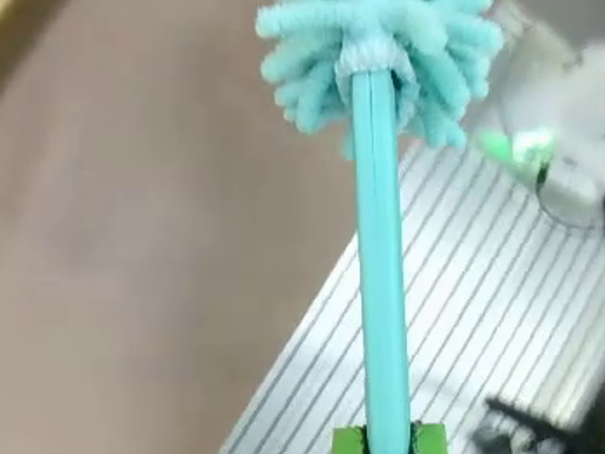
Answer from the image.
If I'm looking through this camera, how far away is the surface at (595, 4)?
I'd estimate 182.9 cm.
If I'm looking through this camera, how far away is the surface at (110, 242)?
I'd estimate 64.5 cm.
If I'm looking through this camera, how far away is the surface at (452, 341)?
I'd estimate 87.5 cm.
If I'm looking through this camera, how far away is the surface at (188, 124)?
I'd estimate 66.5 cm.
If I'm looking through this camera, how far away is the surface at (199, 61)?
I'd estimate 66.9 cm.
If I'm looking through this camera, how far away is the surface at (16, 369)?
I'd estimate 61.8 cm.
